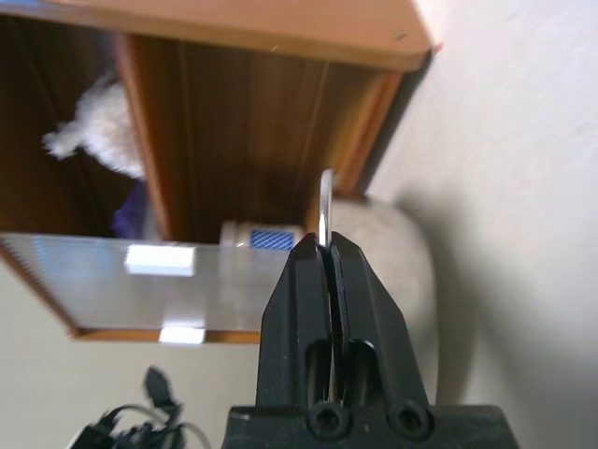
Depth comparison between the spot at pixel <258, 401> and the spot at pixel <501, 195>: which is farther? the spot at pixel <501, 195>
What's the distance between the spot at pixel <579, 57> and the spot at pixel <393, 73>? roughly 0.117 metres
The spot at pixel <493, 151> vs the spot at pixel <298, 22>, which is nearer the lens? the spot at pixel <493, 151>
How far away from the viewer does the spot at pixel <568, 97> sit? roughly 0.125 metres
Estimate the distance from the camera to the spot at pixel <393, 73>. roughly 0.227 metres
